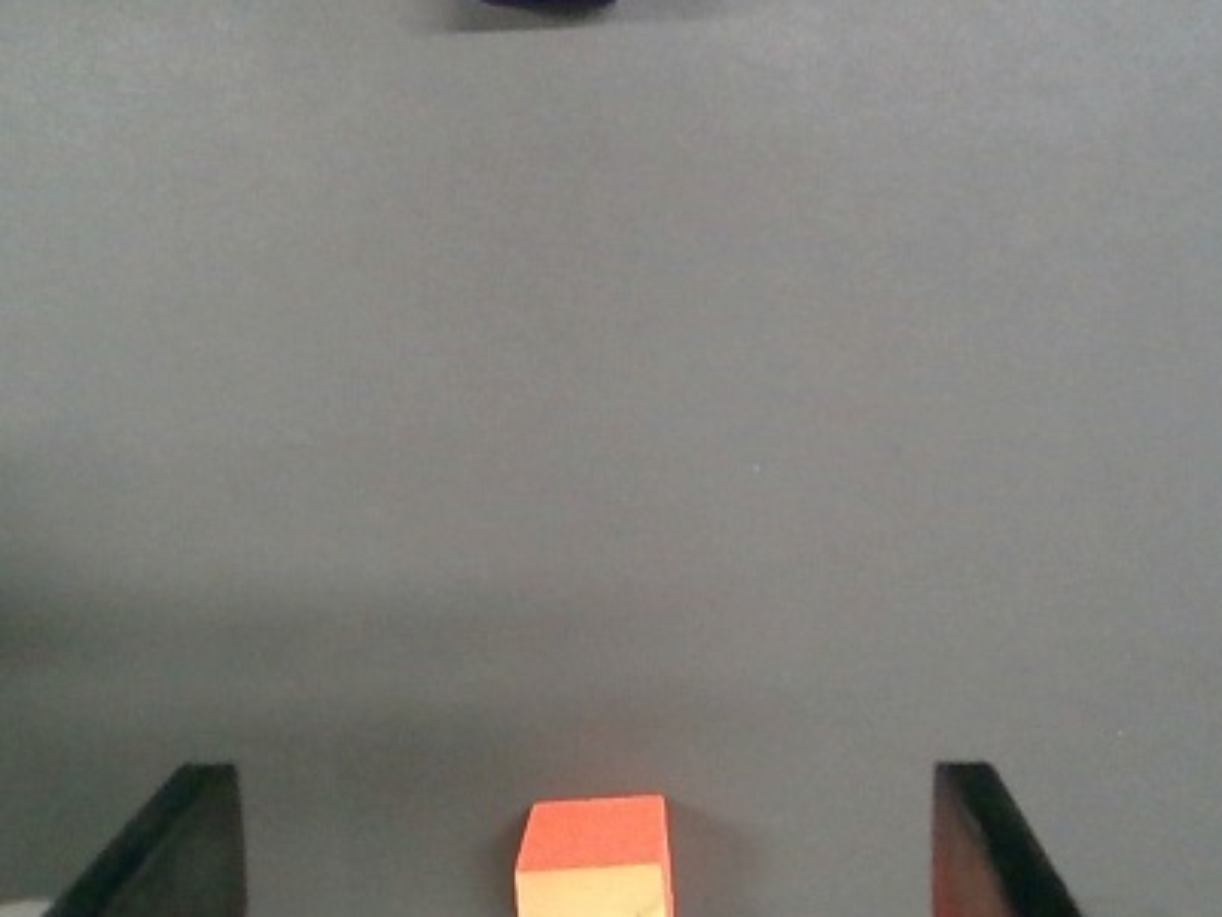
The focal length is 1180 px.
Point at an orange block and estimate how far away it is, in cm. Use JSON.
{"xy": [595, 872], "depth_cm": 48.2}
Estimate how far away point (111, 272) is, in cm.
51.7
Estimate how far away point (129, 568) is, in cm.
53.4
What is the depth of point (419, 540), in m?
0.53
